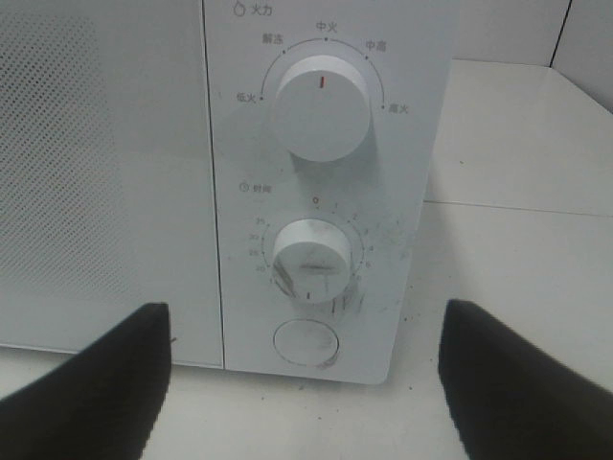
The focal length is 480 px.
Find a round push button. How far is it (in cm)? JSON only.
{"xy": [306, 344], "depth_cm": 26.2}
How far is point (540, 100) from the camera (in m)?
0.80
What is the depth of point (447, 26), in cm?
17.5
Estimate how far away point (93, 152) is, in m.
0.21
